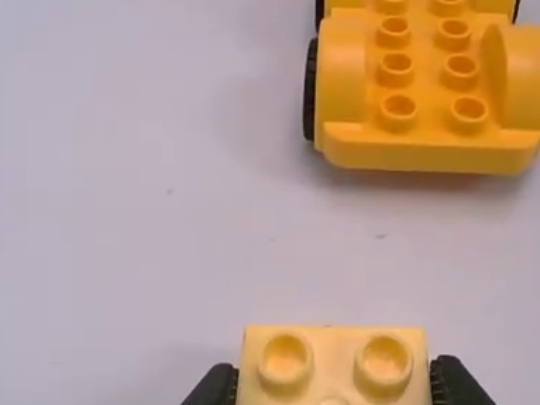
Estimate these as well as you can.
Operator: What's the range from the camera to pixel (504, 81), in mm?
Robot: 121 millimeters.
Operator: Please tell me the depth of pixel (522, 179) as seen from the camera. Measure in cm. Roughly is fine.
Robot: 14 centimeters.
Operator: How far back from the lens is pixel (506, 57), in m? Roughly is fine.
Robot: 0.12 meters.
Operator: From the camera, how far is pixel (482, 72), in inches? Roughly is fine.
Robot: 5 inches.
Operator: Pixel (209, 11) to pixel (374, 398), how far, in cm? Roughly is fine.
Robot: 15 centimeters.
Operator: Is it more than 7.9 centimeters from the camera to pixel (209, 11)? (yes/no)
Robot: Yes.
